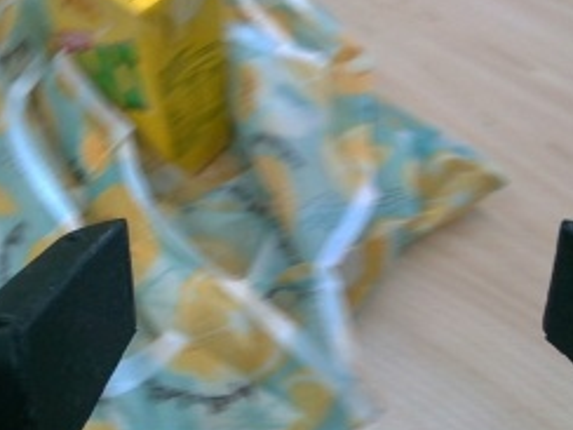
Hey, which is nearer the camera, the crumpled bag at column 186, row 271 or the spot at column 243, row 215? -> the crumpled bag at column 186, row 271
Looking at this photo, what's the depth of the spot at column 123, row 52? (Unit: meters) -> 0.19m
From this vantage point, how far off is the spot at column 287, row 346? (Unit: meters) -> 0.18m
